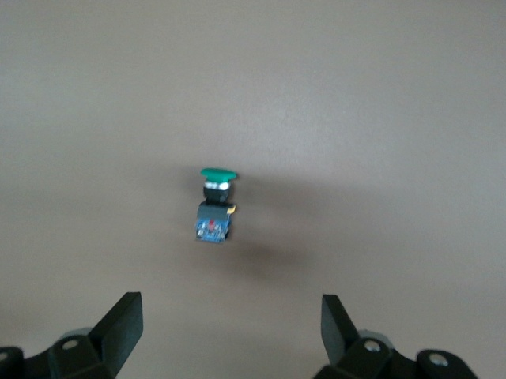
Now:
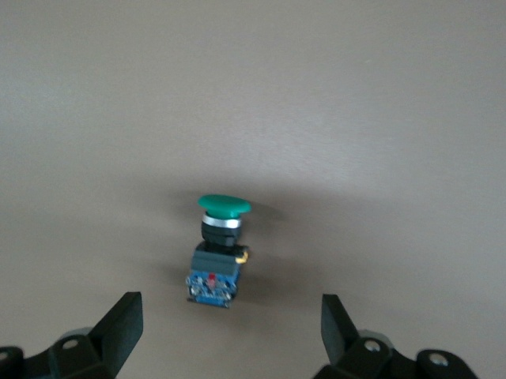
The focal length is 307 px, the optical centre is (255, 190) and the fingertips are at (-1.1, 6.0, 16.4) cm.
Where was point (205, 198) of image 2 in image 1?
[205, 170]
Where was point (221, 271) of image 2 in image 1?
[218, 218]
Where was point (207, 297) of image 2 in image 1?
[208, 237]
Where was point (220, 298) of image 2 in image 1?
[217, 237]
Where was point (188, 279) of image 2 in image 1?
[195, 226]
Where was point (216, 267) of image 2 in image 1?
[214, 216]
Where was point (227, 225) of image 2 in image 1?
[220, 187]
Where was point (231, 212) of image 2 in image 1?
[223, 178]
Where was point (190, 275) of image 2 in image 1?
[196, 223]
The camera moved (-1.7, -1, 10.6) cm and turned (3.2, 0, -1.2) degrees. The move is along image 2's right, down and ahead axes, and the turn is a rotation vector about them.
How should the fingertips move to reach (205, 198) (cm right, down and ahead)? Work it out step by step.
Match in image 1: (205, 170)
Lens distortion: small
With the camera's turn undone = (205, 170) rotated by (-3.2, 0, 1.2) degrees = (205, 186)
Shift in y = 186 − 198 = -12 px
Pixels from centre = 186 − 190 = -4 px
Depth = (focal length × move down − pixels from centre × move ahead) ÷ shift = (307 × (-1) − (-4) × 10.6) ÷ (-12) = (-307 − (-42.4)) ÷ (-12) = -264.6 ÷ (-12) = 22.1 cm
Right of the camera = (x − centre x) × depth ÷ focal length = (205 − 255) × 22.1 ÷ 307 = -3.6 cm
Down from the camera = (y − centre y) × depth ÷ focal length = (198 − 190) × 22.1 ÷ 307 = 0.6 cm
From the fingertips = (right, down, depth) − fingertips = (-3.6, 0.6, 22.1) − (-1.1, 6.0, 16.4) = (-2.5, -5.4, 5.7) cm
If I closed now, would that point be between the fingertips? no
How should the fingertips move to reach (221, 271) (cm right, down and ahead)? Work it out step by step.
Match in image 1: (218, 218)
Lens distortion: small
With the camera's turn undone = (218, 218) rotated by (-3.2, 0, 1.2) degrees = (217, 235)
Shift in y = 235 − 271 = -36 px
Pixels from centre = 235 − 190 = 45 px
Depth = (focal length × move down − pixels from centre × move ahead) ÷ shift = (307 × (-1) − 45 × 10.6) ÷ (-36) = (-307 − 477) ÷ (-36) = -784 ÷ (-36) = 21.8 cm
Right of the camera = (x − centre x) × depth ÷ focal length = (221 − 255) × 21.8 ÷ 307 = -2.4 cm
Down from the camera = (y − centre y) × depth ÷ focal length = (271 − 190) × 21.8 ÷ 307 = 5.8 cm
From the fingertips = (right, down, depth) − fingertips = (-2.4, 5.8, 21.8) − (-1.1, 6.0, 16.4) = (-1.3, -0.2, 5.4) cm
If I closed now, would that point be between the fingertips? no
